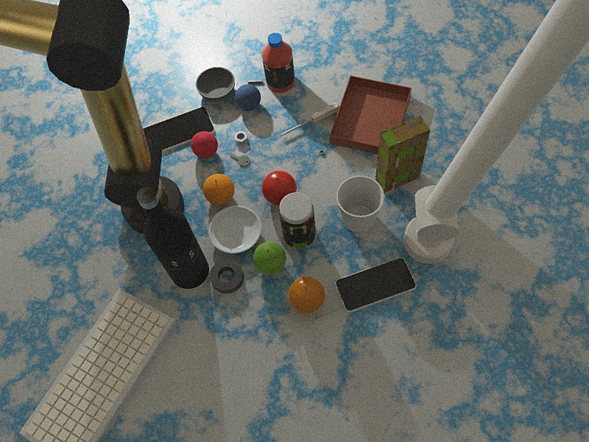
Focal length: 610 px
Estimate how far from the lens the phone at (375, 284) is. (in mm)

1143

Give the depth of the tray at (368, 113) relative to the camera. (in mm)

1327

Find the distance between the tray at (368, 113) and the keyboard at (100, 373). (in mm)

756

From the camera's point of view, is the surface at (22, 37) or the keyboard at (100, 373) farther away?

keyboard at (100, 373)

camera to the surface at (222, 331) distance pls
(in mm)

1129

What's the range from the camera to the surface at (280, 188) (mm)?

1189

